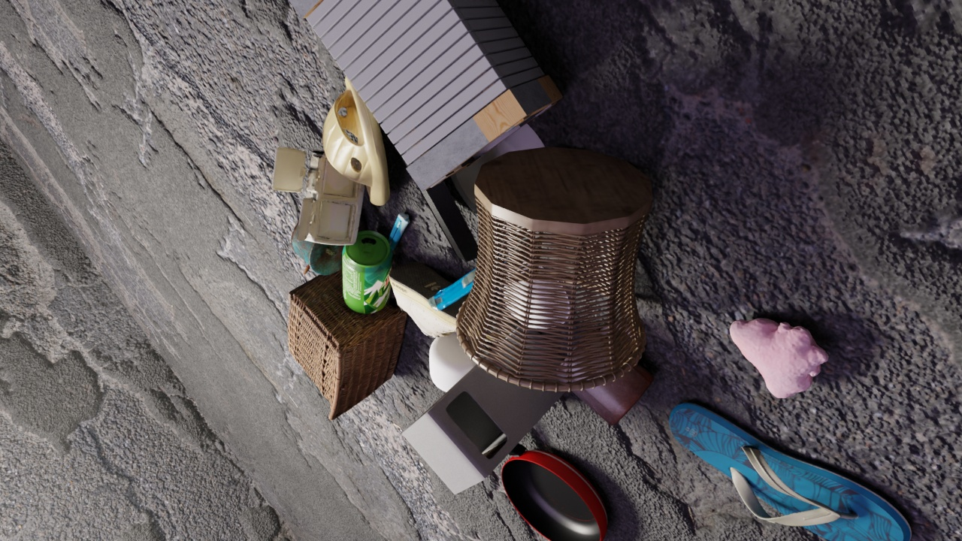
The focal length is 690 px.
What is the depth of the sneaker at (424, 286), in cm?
109.7
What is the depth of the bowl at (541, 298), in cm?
98.3
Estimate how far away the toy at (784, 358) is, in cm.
74.2
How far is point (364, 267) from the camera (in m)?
1.141
